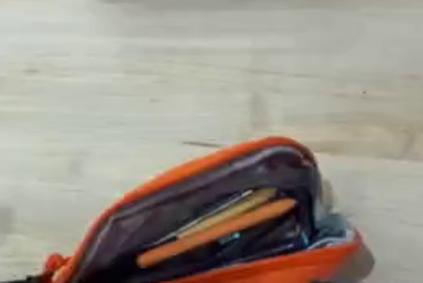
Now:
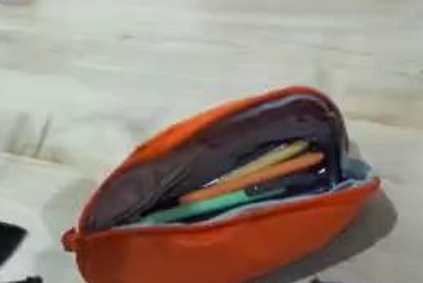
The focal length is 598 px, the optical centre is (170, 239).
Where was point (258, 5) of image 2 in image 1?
[176, 26]
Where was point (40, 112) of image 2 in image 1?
out of view
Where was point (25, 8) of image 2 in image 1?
out of view
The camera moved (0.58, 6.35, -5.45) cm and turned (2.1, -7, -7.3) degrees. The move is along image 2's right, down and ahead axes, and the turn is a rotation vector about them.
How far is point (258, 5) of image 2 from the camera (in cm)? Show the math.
In image 1: (176, 26)
Lens distortion: small
Without the rotation = (176, 26) rotated by (-2.1, 7, 7.3) degrees = (275, 55)
Disparity in y = 55 − 5 = 50 px
Pixels from centre = 55 − 239 = -184 px
Depth = (focal length × move down − pixels from centre × move ahead) / disparity = (598 × 6.35 − (-184) × (-5.45)) / 50 = (3797.3 − 1002.8) / 50 = 2794.5 / 50 = 55.9 cm
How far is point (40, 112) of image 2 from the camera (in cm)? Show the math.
In image 1: out of view, so can't triangulate
Depth ≈ 60.3 cm
